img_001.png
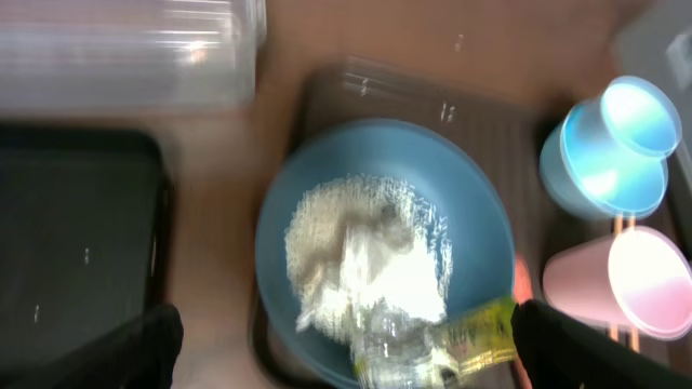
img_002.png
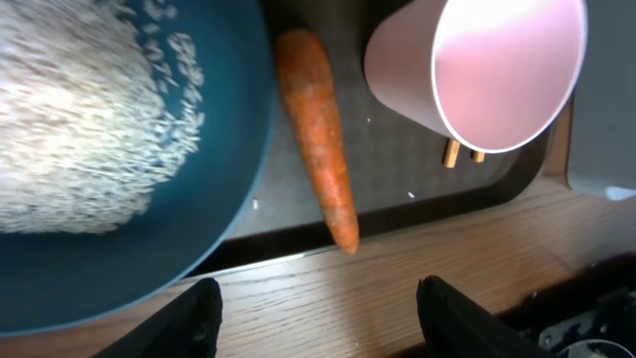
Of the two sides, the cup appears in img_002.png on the right.
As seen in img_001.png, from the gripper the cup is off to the right.
